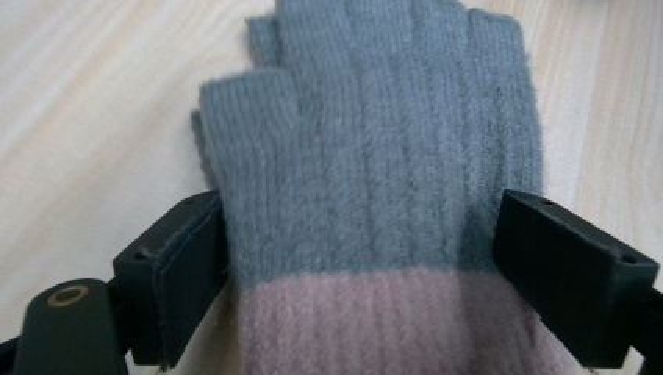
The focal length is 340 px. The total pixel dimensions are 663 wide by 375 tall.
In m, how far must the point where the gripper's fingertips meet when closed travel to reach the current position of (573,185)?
0.086

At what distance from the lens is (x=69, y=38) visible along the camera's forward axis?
0.120 metres

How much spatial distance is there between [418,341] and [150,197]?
9.0cm

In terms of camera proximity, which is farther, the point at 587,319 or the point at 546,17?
the point at 546,17

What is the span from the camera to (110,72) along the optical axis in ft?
0.389

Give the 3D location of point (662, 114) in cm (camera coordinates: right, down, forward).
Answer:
(14.6, -3.2, 14.8)

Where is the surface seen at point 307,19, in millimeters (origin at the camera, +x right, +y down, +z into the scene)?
(-7, -54, 109)

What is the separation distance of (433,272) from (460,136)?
4.1 centimetres

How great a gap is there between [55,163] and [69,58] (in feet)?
0.129

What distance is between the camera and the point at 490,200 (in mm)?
98

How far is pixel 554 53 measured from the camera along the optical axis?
15.0cm

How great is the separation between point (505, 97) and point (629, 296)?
0.068 m

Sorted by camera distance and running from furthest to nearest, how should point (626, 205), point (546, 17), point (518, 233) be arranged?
point (546, 17) > point (626, 205) > point (518, 233)

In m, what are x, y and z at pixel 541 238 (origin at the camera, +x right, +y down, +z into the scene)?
(0.050, 0.012, 0.079)

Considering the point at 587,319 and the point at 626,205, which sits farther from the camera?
the point at 626,205

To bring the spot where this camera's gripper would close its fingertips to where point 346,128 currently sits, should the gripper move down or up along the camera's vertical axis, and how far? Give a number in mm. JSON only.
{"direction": "up", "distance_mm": 23}

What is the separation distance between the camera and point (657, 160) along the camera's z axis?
14.0cm

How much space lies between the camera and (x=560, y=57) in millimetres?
150

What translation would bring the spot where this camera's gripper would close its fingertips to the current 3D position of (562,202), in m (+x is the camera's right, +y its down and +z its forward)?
(0.078, -0.001, 0.015)

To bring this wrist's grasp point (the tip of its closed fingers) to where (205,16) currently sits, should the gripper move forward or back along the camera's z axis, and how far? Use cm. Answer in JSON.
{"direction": "forward", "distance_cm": 1.8}

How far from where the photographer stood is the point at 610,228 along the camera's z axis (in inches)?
5.02

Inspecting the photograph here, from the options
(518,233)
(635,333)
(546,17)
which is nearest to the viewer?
(635,333)

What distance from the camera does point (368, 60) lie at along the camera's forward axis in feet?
0.342

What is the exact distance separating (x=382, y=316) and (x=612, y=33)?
0.176m

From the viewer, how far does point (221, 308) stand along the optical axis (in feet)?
0.286

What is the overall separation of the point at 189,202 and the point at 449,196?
70 millimetres
